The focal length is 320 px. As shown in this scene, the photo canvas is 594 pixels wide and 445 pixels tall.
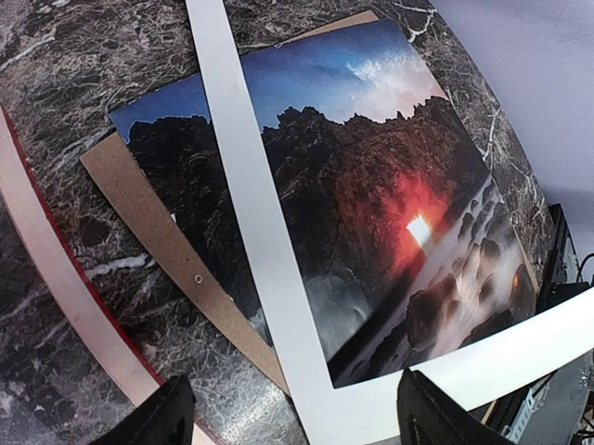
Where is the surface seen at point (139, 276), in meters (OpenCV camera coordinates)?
(-0.077, 0.027, 0.150)

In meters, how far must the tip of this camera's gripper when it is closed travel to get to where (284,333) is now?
0.08

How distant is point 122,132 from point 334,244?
0.14 m

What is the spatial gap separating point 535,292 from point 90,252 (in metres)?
0.47

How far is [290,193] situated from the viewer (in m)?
0.19

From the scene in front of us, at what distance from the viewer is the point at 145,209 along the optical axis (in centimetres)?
15.3

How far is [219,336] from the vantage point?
0.16 metres

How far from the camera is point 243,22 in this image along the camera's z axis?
20.7 cm

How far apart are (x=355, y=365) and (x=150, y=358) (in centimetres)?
12.5

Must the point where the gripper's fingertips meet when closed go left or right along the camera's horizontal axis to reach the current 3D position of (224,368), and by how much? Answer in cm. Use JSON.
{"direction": "left", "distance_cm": 3.8}

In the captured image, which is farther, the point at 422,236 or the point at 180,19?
the point at 422,236

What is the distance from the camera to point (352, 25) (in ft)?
0.83

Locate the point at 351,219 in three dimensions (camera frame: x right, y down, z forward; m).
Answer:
(0.041, -0.003, 0.209)

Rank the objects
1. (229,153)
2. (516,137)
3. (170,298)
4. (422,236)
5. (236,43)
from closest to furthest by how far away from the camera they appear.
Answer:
(170,298) < (229,153) < (236,43) < (422,236) < (516,137)

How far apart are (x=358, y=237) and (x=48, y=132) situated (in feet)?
0.67

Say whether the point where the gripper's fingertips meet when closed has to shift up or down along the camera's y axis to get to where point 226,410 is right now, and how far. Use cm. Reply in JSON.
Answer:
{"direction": "down", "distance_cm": 5.0}

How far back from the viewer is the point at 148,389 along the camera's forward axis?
12.4 centimetres

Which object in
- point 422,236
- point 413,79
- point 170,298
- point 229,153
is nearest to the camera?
point 170,298

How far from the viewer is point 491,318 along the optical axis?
0.881ft

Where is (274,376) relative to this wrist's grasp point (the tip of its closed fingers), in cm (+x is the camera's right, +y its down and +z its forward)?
(-1.1, 3.3, 7.5)

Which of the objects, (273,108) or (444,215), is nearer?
(273,108)

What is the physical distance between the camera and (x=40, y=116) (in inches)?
5.35

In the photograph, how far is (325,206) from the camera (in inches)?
7.93

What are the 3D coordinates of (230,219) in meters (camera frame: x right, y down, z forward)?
(-0.032, -0.002, 0.172)

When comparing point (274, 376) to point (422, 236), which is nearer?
point (274, 376)

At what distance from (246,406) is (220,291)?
0.07 m

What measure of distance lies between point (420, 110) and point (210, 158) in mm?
206
